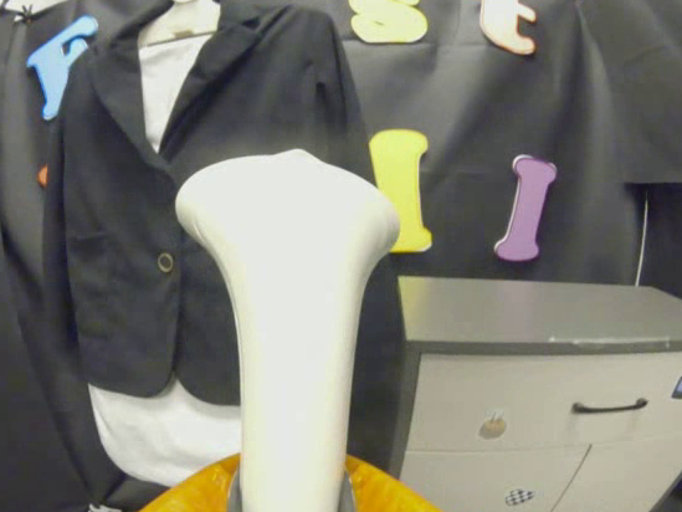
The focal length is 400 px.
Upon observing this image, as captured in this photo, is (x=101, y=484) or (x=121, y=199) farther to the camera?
(x=101, y=484)

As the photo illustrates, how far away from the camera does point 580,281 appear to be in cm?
90.7

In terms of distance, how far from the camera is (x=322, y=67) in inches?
18.50

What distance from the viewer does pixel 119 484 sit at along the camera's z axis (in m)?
1.069

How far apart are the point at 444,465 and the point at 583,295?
38.8cm

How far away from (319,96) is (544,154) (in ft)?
2.203

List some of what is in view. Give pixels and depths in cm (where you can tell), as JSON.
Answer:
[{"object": "white shirt", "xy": [155, 436], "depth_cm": 44.2}, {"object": "pale hanger", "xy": [186, 13]}]

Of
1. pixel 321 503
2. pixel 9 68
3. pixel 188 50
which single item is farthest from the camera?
pixel 9 68

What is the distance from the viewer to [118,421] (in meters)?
0.445

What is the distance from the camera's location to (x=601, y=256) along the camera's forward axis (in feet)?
2.876

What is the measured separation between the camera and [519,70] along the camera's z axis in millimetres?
838

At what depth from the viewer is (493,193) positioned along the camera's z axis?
90.1 cm

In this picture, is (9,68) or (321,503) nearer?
(321,503)

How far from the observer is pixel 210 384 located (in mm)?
444

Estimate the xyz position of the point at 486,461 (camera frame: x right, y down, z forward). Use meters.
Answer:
(0.192, 0.285, 0.414)

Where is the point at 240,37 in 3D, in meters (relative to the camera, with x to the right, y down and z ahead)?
(-0.119, -0.333, 0.438)

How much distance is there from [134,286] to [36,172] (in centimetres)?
77.8

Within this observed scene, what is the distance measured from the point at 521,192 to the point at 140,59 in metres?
0.853
